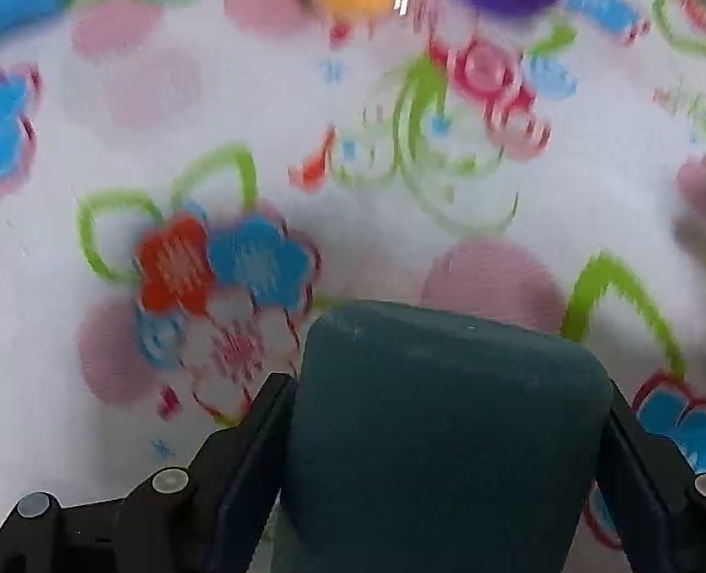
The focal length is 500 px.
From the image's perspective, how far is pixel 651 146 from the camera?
216 mm

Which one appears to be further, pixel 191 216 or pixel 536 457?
pixel 191 216

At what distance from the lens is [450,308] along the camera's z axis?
0.178 metres

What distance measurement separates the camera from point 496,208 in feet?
0.639

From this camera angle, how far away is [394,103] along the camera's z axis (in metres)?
0.209

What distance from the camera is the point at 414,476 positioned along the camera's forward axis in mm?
83

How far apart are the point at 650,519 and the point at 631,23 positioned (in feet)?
1.018

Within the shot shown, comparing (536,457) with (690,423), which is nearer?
(536,457)

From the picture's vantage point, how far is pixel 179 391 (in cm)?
16.1

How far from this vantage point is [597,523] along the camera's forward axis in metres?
0.152

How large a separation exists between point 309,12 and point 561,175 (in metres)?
0.148

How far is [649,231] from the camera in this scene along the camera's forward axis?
0.197 meters

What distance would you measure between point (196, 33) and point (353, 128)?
9.9 centimetres

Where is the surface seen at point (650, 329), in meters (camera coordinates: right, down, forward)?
(0.121, 0.020, 0.180)

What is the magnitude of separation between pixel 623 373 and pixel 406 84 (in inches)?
6.14

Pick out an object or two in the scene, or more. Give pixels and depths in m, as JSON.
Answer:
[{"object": "dark teal cup", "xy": [433, 499], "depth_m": 0.082}, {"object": "flowered table", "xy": [514, 188], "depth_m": 0.199}]

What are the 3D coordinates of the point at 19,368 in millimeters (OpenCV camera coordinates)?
(-127, 32, 158)

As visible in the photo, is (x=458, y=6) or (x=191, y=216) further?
(x=458, y=6)
